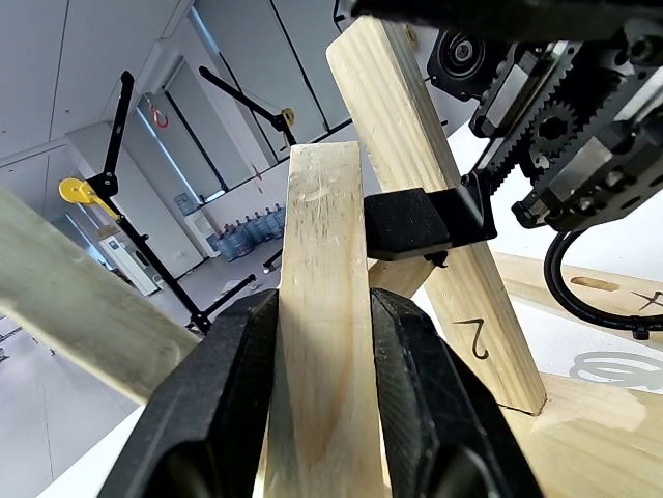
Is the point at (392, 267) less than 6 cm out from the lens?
No.
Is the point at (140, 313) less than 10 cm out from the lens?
Yes.
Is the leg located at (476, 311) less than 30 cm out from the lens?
Yes.
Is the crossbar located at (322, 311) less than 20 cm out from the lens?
Yes.
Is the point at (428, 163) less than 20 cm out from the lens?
Yes.
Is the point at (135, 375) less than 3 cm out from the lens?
No.
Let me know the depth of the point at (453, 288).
16.7 cm.
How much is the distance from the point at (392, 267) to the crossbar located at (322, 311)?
5.8 cm.
